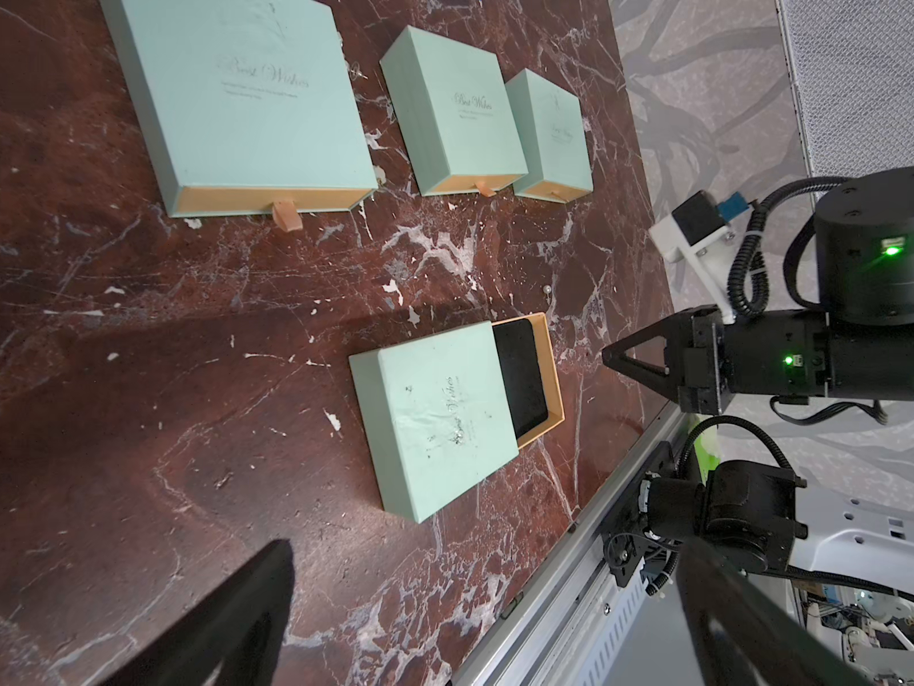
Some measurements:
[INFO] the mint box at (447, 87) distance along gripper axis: 24.7cm
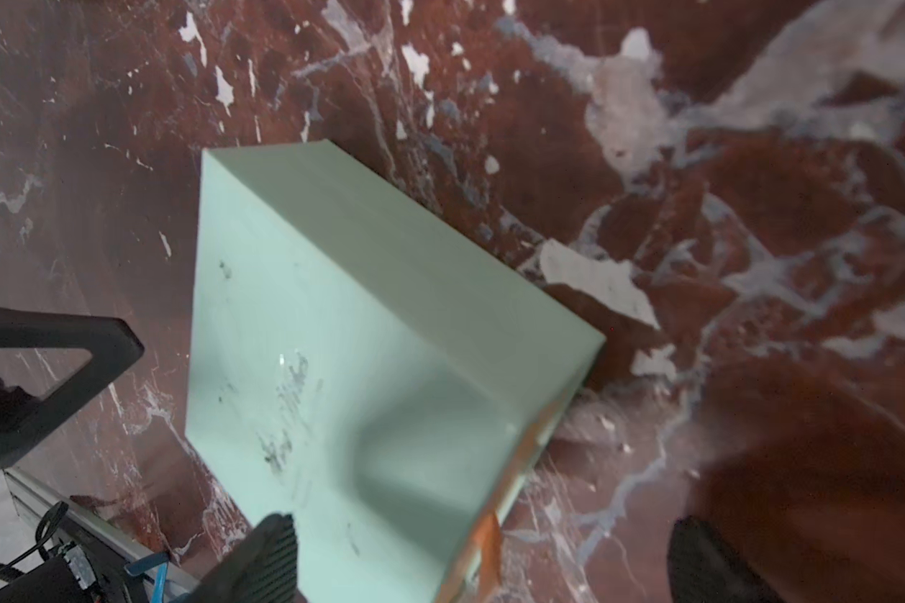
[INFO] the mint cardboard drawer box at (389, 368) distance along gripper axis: 0.8cm
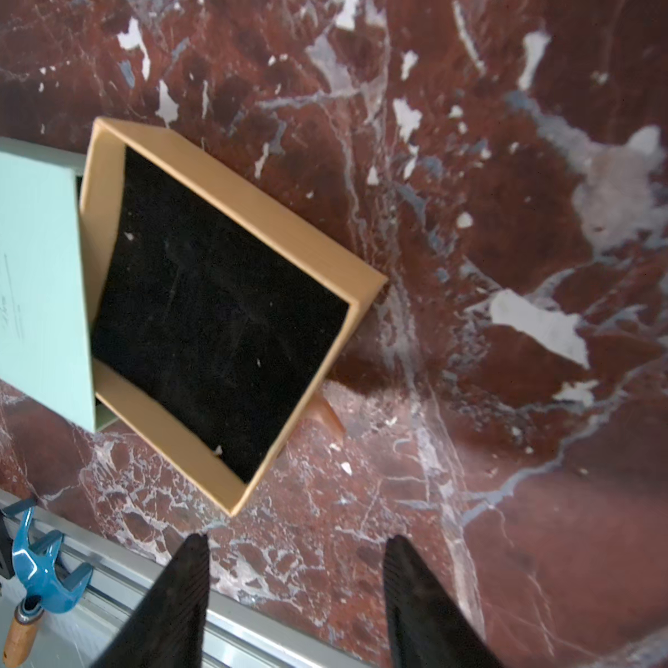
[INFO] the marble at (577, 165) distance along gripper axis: 3.2cm
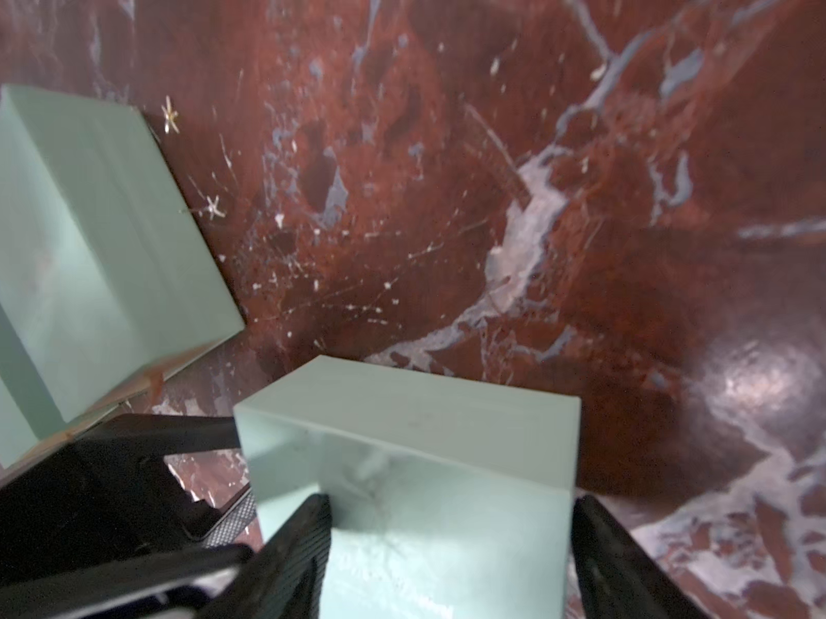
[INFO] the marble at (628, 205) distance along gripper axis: 2.0cm
